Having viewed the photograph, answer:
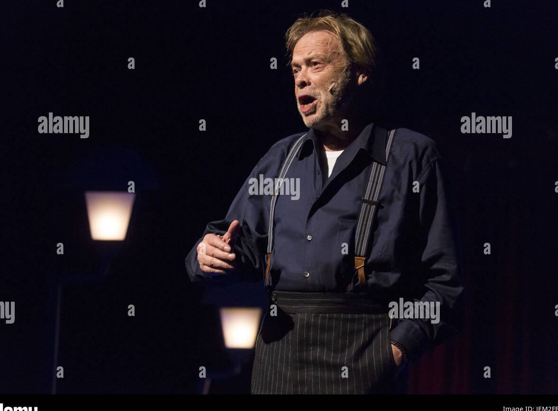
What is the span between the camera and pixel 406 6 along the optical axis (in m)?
5.96

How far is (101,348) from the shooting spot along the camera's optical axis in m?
6.18

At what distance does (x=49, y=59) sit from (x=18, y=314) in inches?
47.0

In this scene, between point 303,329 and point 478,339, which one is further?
point 478,339

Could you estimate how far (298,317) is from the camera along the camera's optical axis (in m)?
4.53

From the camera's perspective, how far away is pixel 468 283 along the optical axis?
689 cm

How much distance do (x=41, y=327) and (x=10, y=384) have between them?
301 millimetres

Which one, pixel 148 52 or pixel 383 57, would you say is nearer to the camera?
pixel 383 57

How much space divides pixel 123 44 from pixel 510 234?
2159mm

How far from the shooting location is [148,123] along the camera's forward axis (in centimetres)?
635

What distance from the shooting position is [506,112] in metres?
5.99

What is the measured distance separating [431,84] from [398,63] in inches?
7.3

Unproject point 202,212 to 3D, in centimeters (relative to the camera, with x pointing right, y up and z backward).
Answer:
(-38, -3, -665)

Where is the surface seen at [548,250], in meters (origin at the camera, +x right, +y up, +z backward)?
(1.32, -0.22, -6.54)

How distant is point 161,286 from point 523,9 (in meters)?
2.29

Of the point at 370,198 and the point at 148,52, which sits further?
the point at 148,52

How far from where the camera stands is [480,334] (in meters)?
6.80

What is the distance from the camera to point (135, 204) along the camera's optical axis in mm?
6427

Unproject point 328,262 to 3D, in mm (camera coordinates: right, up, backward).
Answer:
(165, -190, -4461)

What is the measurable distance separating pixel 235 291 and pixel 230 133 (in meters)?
0.77

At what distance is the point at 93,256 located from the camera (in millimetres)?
6258
